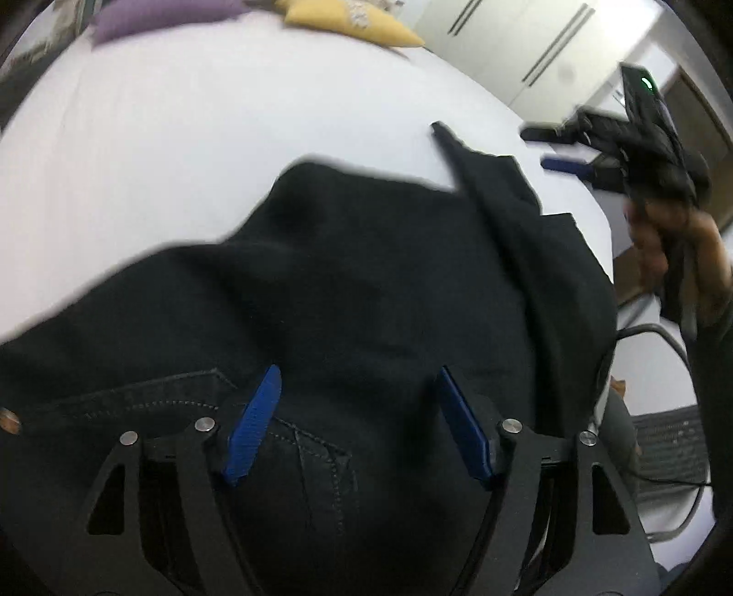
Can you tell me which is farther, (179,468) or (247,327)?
(247,327)

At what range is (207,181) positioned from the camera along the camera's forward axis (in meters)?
0.204

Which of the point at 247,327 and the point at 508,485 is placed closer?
the point at 508,485

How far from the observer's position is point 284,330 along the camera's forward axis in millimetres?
129

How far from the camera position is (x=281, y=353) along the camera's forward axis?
12.6 cm

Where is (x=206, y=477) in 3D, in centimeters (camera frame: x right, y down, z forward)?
(-3.7, 4.4, 5.0)

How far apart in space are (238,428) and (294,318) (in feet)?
0.218

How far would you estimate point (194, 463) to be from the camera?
0.053 meters

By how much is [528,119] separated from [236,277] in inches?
103.21

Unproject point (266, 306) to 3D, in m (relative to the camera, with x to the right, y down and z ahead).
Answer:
(-0.045, 0.006, 0.131)

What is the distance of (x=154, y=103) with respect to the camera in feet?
0.745

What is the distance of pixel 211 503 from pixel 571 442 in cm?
10.3

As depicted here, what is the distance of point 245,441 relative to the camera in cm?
7.3

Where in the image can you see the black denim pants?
(344, 284)

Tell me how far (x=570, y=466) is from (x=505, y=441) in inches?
0.96

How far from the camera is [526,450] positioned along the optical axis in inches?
2.41

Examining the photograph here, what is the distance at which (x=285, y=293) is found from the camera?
13.4 centimetres
